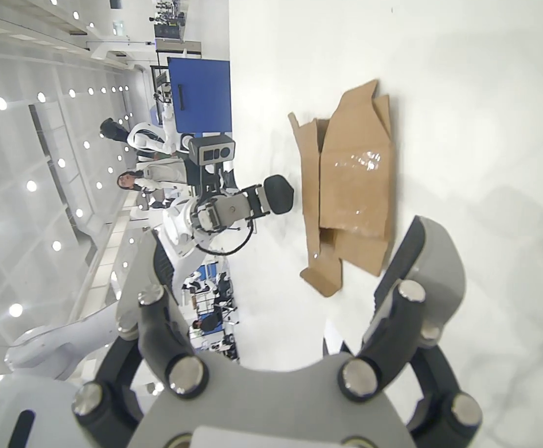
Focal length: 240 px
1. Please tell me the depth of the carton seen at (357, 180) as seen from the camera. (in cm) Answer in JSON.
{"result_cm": 21.5}
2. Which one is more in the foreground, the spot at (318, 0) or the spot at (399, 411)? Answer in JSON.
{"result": "spot at (399, 411)"}
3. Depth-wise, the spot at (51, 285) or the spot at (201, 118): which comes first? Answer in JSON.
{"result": "spot at (201, 118)"}
